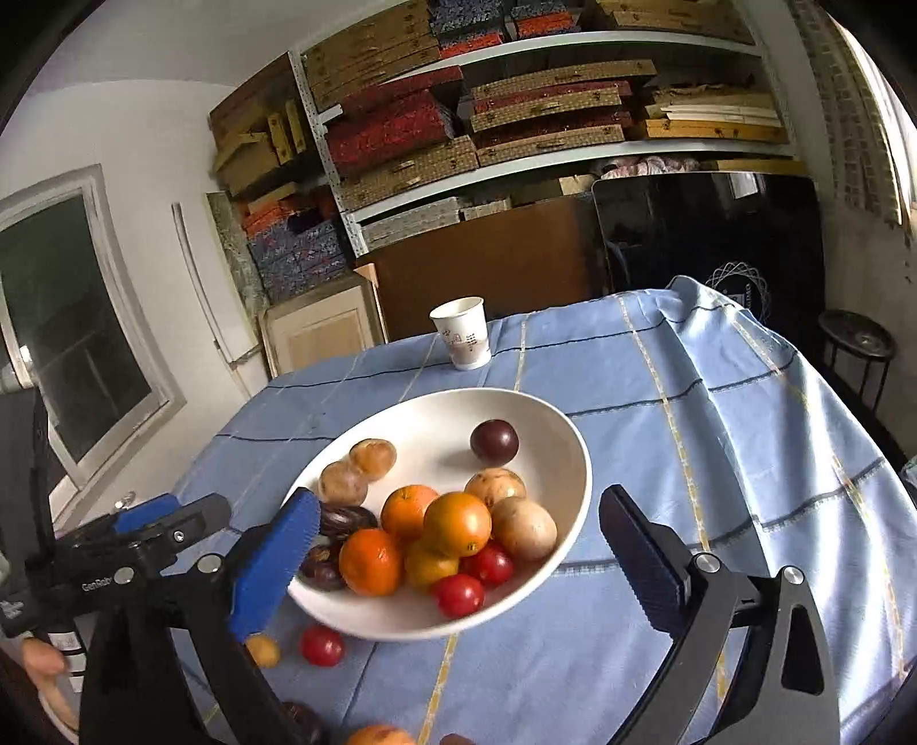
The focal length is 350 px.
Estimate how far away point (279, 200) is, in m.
1.353
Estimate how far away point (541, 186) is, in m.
1.123
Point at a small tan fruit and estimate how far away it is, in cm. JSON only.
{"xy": [264, 652], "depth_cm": 16.5}
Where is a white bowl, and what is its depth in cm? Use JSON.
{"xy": [551, 447], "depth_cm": 27.6}
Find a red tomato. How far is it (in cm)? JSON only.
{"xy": [322, 645], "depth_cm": 16.4}
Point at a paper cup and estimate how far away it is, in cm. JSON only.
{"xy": [462, 333], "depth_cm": 45.3}
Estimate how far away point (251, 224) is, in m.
1.380
